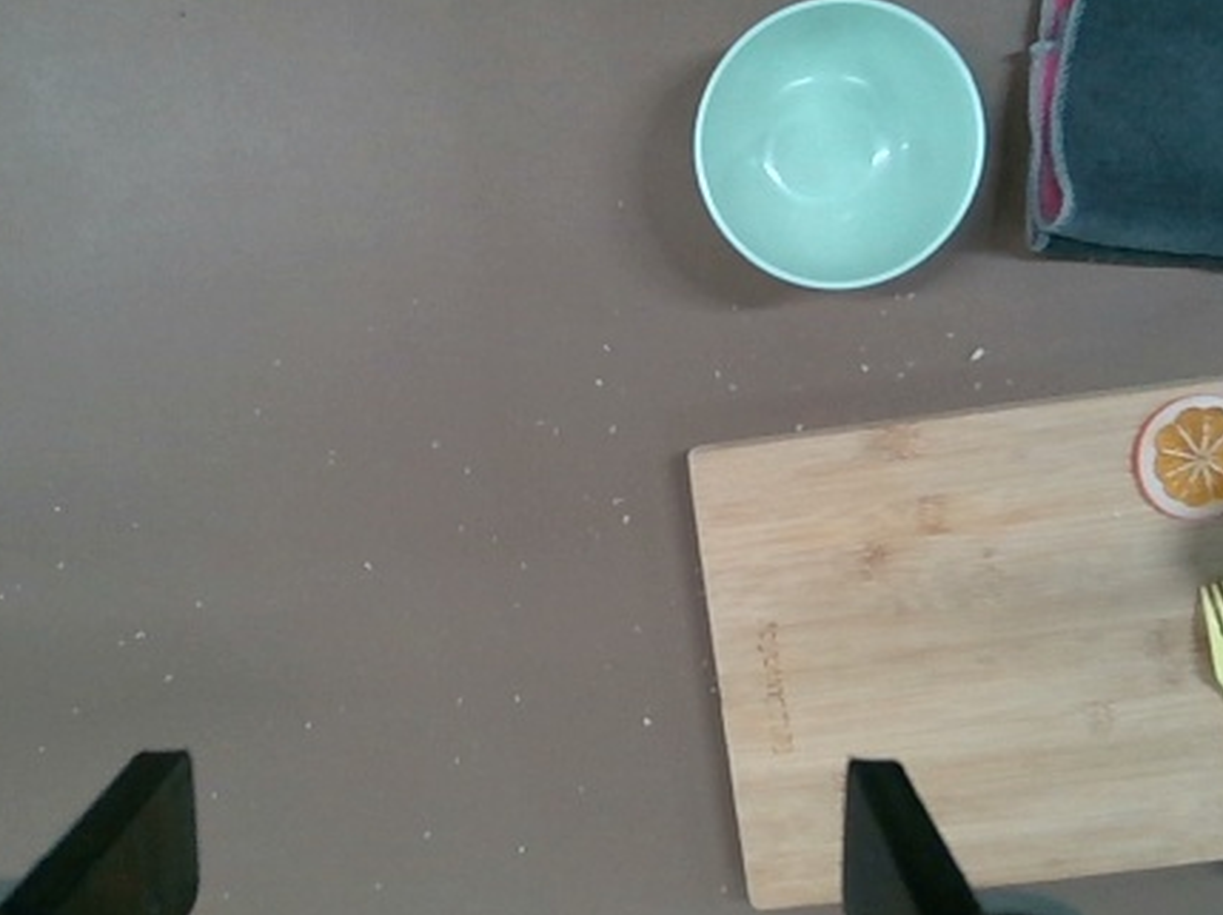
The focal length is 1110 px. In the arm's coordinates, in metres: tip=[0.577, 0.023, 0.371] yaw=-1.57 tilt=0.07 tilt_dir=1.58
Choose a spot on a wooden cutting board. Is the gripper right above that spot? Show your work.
Wooden cutting board: pixel (953, 594)
Where the gripper would land: (623, 416)
Offset right in the image ≈ 0.157 m
Offset up in the image ≈ -0.083 m
Image right, in the arm's axes = (cos(yaw), sin(yaw)) = (cos(-1.57), sin(-1.57)) = (0.001, -1.000)
Image up, in the arm's axes = (-sin(yaw), cos(yaw)) = (1.000, 0.001)
Move = offset right × image right + offset up × image up = 0.157 × (0.001, -1.000) + (-0.083) × (1.000, 0.001) = (-0.083, -0.157) m
Goal = tip + move = (0.577, 0.023) + (-0.083, -0.157) = (0.494, -0.134) m
Distance to move = √((-0.083)² + (-0.157)²) = 0.178 m
Lined up (within 0.02 m)? 0.178 ≥ 0.02, so no
